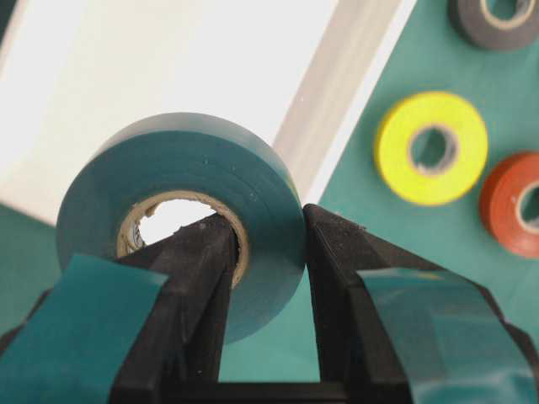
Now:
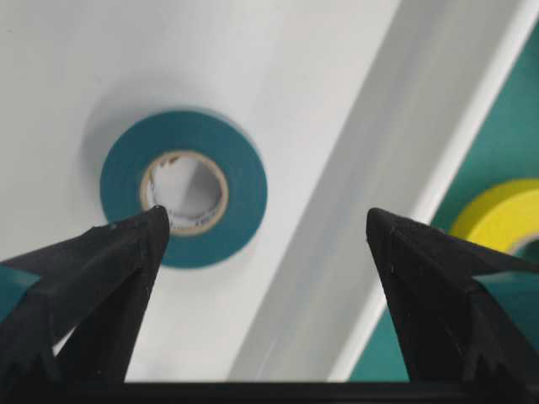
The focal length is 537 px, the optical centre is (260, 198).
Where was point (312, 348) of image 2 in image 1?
hidden
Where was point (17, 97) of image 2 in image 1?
[107, 30]
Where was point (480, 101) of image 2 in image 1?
[390, 38]
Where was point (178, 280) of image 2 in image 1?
hidden
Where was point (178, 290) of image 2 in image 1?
hidden
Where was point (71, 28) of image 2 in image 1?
out of view
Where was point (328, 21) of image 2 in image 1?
out of view
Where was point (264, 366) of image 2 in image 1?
hidden
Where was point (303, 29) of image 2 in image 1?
out of view
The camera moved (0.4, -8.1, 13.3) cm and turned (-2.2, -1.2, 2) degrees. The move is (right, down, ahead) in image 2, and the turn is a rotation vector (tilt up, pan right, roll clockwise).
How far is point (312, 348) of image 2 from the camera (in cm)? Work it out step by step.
Same point in image 1: hidden, so can't triangulate
Depth by eye ≈ 24.9 cm
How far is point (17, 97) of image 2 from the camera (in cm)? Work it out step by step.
Same point in image 1: (107, 30)
Lens distortion: small
Without the rotation = (107, 30) rotated by (2.2, 1.2, -2) degrees = (111, 13)
Disparity in x = 111 - 17 = 94 px
Pixels from centre = 111 - 260 = -149 px
Depth = (focal length × move right - pixels from centre × move ahead) / disparity = (537 × 0.4 - (-149) × 13.3) / 94 = (214.8 - (-1981.7)) / 94 = 2196.5 / 94 = 23.4 cm
